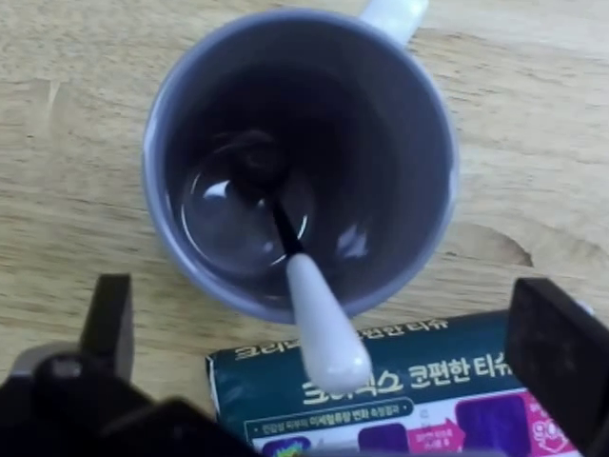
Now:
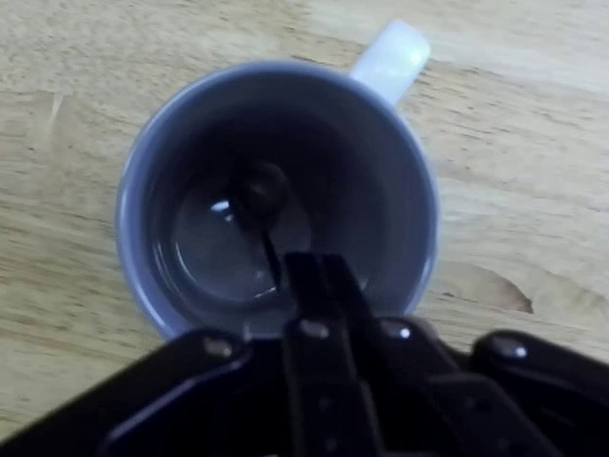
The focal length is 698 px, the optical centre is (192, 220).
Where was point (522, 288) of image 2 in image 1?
[521, 243]
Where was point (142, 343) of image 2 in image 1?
[154, 322]
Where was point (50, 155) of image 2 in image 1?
[50, 142]
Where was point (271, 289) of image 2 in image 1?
[282, 258]
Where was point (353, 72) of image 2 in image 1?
[363, 19]
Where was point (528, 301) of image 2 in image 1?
[527, 255]
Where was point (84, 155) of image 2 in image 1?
[84, 140]
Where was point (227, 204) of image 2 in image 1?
[229, 178]
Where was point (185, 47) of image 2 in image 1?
[177, 28]
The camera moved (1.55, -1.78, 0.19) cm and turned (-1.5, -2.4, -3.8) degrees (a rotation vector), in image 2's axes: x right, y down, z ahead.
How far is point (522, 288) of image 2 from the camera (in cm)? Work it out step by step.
Same point in image 1: (521, 243)
Lens distortion: small
Without the rotation = (521, 243) rotated by (1.5, 2.4, 3.8) degrees = (555, 248)
Disparity in y = 248 − 288 = -40 px
Pixels from centre = 248 − 220 = 28 px
Depth = (focal length × move down − pixels from centre × move ahead) / disparity = (698 × (-1.78) − 28 × 0.19) / (-40) = (-1242.44 − 5.32) / (-40) = -1247.76 / (-40) = 31.2 cm
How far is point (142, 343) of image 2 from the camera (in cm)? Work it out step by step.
Same point in image 1: (154, 322)
Lens distortion: small
Without the rotation = (154, 322) rotated by (1.5, 2.4, 3.8) degrees = (177, 302)
Disparity in y = 302 − 343 = -41 px
Pixels from centre = 302 − 220 = 82 px
Depth = (focal length × move down − pixels from centre × move ahead) / disparity = (698 × (-1.78) − 82 × 0.19) / (-41) = (-1242.44 − 15.58) / (-41) = -1258.02 / (-41) = 30.7 cm
